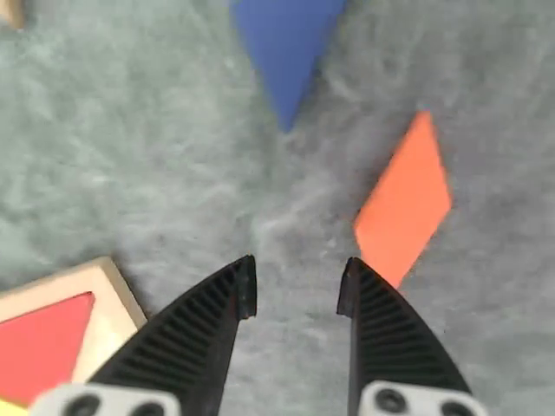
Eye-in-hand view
* **range delta point column 505, row 373 minus point column 403, row 223:** 23 mm.
* **point column 496, row 334 z-depth:** 162 mm.
* **Euclidean point column 15, row 374–point column 505, row 373:** 216 mm.
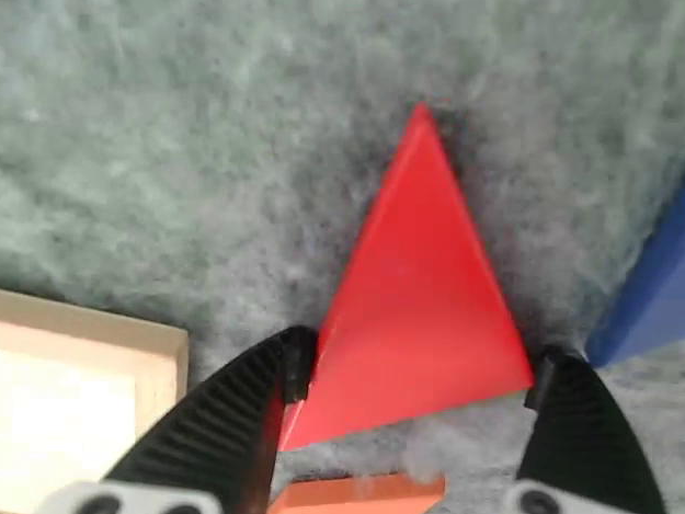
* **range delta point column 569, row 400 minus point column 531, row 26:** 23 mm.
* **point column 209, row 34 z-depth:** 76 mm.
* **Euclidean point column 558, row 396–point column 409, row 79:** 66 mm.
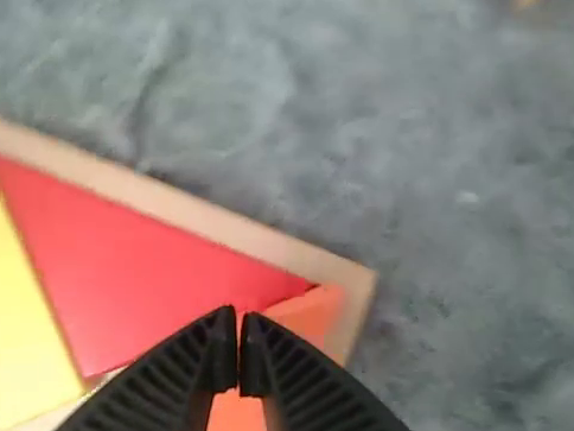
* **point column 51, row 158 z-depth:** 148 mm.
* **Euclidean point column 76, row 245–point column 418, row 207:** 98 mm.
